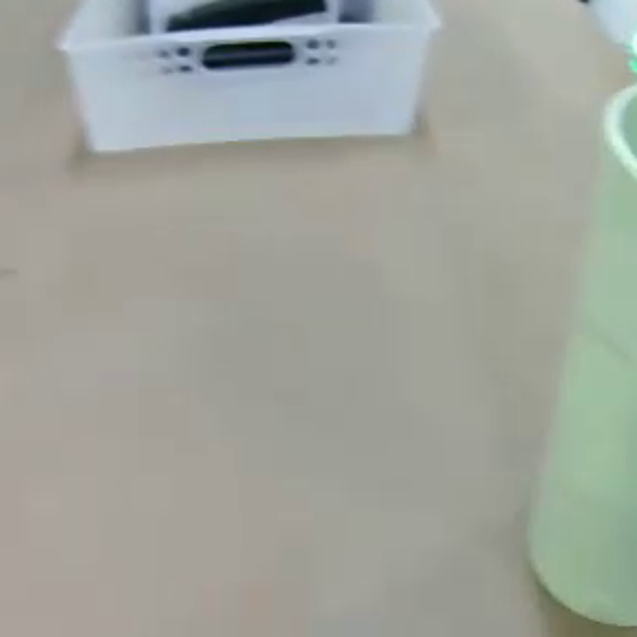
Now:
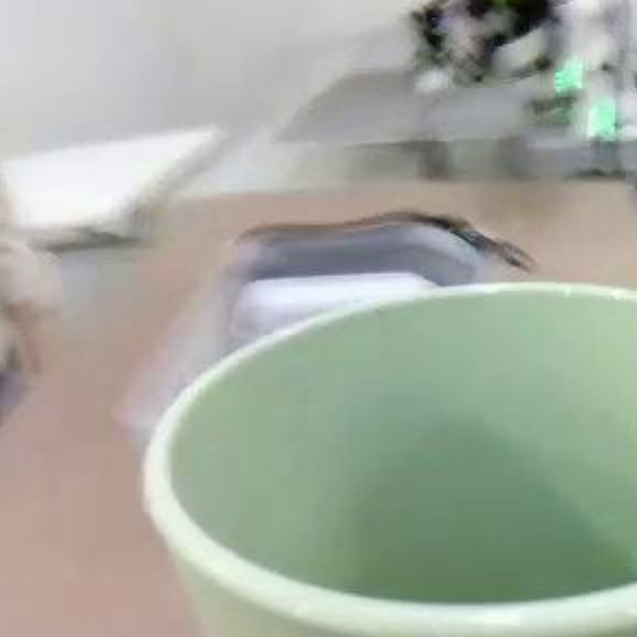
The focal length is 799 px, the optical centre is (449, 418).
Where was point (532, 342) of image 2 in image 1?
out of view
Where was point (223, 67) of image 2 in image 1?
out of view
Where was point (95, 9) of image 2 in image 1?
out of view
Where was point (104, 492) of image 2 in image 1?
[20, 143]
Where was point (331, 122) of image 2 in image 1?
out of view
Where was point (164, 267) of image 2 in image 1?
out of view
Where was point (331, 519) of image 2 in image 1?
out of view
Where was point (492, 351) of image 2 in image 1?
out of view
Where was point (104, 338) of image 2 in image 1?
out of view
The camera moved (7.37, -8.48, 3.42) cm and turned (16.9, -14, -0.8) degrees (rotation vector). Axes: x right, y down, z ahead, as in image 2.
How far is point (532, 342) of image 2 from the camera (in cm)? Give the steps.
In image 1: out of view, so can't triangulate
Depth ≈ 12.4 cm
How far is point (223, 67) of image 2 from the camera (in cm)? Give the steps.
In image 1: out of view, so can't triangulate
Depth ≈ 295.5 cm
